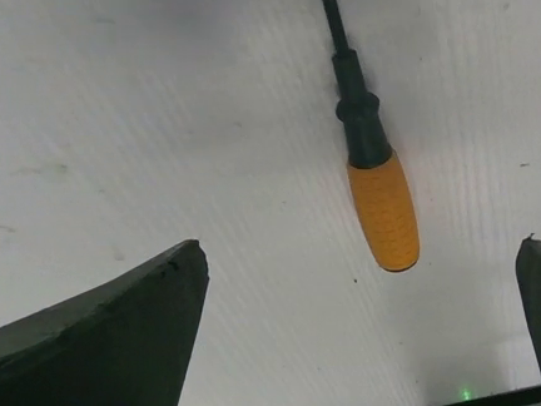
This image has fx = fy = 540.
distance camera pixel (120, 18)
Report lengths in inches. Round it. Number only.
7
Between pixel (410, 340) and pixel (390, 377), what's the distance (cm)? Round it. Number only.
4
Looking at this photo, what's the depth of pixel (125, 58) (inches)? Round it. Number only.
7
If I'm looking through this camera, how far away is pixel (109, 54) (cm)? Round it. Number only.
19
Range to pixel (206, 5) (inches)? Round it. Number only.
7
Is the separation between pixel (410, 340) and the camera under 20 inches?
yes
